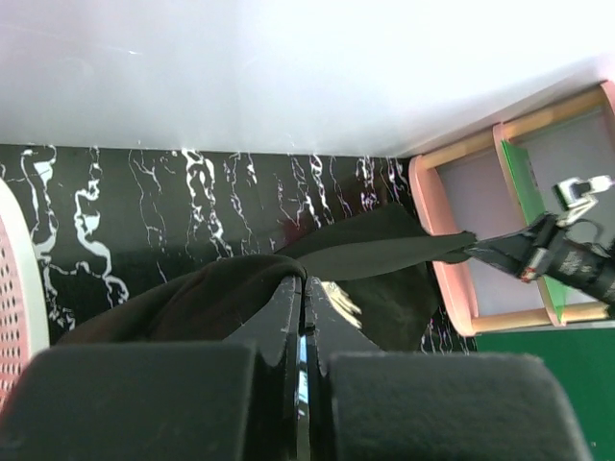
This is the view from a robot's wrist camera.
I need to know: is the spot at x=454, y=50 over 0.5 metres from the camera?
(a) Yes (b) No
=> (b) No
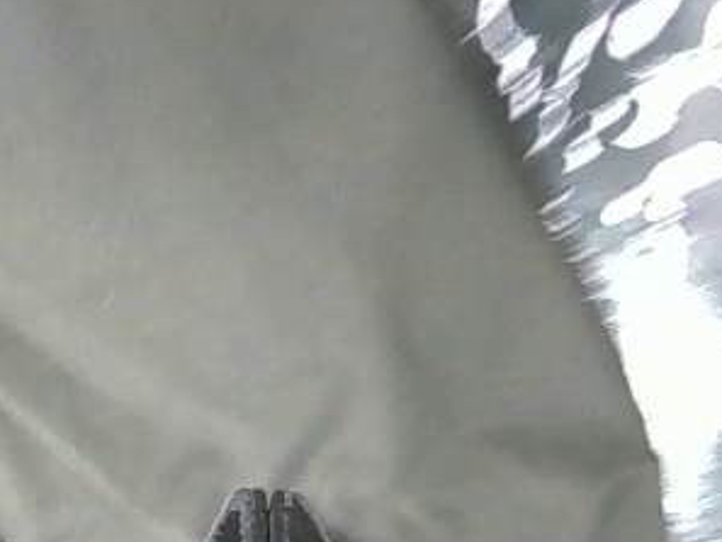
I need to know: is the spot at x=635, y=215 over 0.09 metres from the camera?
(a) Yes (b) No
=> (a) Yes
